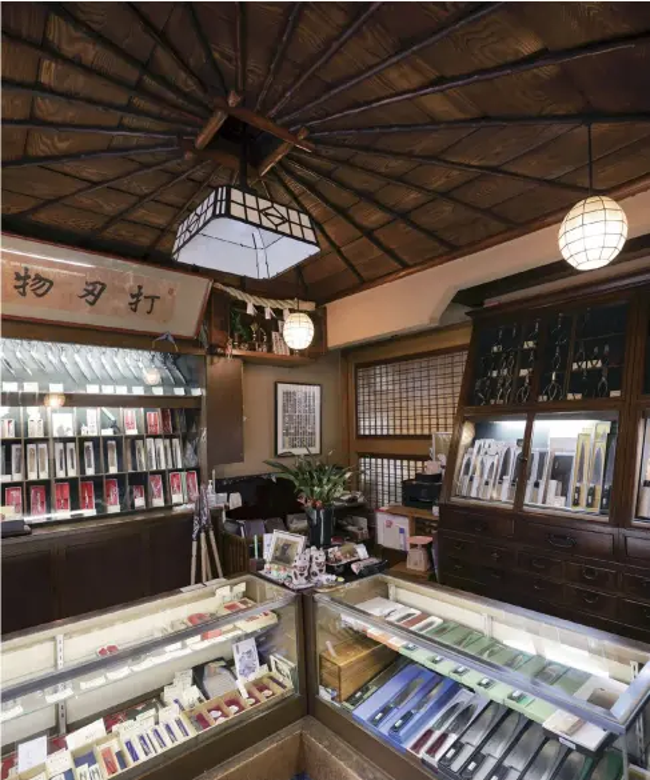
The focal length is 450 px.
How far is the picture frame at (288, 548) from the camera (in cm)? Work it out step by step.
Endpoints: (269, 546), (302, 552)
True span ≈ 18.0 cm
Span in pixels = √((302 − 269)² + (552 − 546)²) = 34 px
Distance = focal length × true span ÷ span in pixels = 450 × 18.0 ÷ 34 = 238.2 cm
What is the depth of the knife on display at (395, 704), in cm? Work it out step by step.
Endpoints: (371, 724), (424, 677)
True span ≈ 27.4 cm
Span in pixels = √((424 − 371)² + (724 − 677)²) = 71 px
Distance = focal length × true span ÷ span in pixels = 450 × 27.4 ÷ 71 = 173.7 cm
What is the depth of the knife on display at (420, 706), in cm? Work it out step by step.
Endpoints: (447, 680), (390, 738)
True span ≈ 30.6 cm
Span in pixels = √((447 − 390)² + (738 − 680)²) = 81 px
Distance = focal length × true span ÷ span in pixels = 450 × 30.6 ÷ 81 = 170.0 cm
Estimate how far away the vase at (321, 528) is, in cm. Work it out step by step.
Endpoints: (319, 507), (323, 547)
True span ≈ 23.7 cm
Span in pixels = √((323 − 319)² + (547 − 507)²) = 40 px
Distance = focal length × true span ÷ span in pixels = 450 × 23.7 ÷ 40 = 266.6 cm
